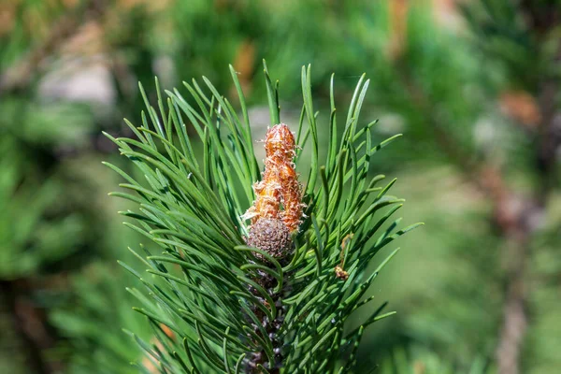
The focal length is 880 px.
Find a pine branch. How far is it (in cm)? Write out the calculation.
Location: (263, 259)
Endpoints: (207, 79), (294, 371)
Size in pixels = √((294 − 207)² + (371 − 79)²) = 305 px
Real size ≈ 9.0 cm
Depth = focal length × real size ÷ size in pixels = 880 × 9.0 ÷ 305 = 26.0 cm
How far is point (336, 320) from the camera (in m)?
0.27
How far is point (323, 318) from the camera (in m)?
0.27
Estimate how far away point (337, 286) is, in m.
0.26
